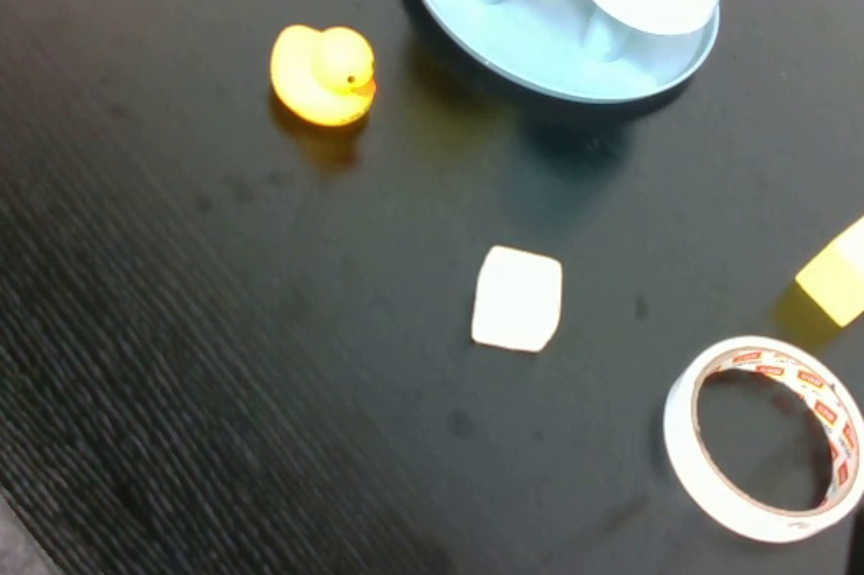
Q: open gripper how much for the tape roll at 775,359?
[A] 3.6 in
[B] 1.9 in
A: [A]
